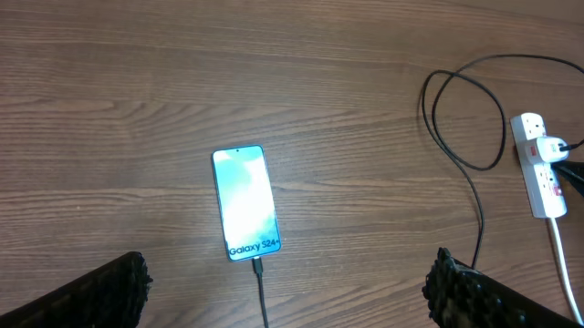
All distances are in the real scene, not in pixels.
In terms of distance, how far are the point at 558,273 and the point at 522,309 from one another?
0.697 metres

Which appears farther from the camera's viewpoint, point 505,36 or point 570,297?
point 505,36

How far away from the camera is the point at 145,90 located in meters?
0.425

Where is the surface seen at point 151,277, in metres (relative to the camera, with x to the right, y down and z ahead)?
(-0.182, 0.146, 0.379)

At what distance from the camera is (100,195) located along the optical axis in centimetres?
38.3

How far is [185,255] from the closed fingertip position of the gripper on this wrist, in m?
0.343

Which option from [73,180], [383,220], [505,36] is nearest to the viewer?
[73,180]

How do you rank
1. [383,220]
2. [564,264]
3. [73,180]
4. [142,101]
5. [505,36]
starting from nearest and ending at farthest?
[73,180] → [142,101] → [383,220] → [564,264] → [505,36]

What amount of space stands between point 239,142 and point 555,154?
0.571m

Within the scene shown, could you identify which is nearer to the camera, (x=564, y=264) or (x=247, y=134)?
(x=247, y=134)

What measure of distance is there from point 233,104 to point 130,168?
171mm

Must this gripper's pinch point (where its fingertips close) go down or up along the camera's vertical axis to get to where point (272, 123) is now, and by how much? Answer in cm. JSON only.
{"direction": "up", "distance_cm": 9.8}

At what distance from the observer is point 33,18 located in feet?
1.328

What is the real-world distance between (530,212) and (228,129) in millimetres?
591

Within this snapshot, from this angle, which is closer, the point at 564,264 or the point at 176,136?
the point at 176,136

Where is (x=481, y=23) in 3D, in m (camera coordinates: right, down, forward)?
(0.414, -0.311, 0.644)

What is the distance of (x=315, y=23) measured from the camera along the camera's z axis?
52.7cm

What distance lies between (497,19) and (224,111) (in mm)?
651

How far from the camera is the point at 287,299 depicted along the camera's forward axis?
419 millimetres

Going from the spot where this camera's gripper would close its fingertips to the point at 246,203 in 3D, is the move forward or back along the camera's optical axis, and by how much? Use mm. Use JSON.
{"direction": "forward", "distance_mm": 327}

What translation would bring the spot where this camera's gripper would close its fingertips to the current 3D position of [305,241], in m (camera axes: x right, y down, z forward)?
(0.020, 0.082, 0.346)

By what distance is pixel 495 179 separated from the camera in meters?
0.563

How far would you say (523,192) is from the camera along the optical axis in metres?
0.576

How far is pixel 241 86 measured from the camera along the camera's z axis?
1.527 ft

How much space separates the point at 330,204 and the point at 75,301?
0.414 meters

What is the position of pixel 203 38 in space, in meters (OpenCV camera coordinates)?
(-0.141, -0.198, 0.464)

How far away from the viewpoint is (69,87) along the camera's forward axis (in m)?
0.399
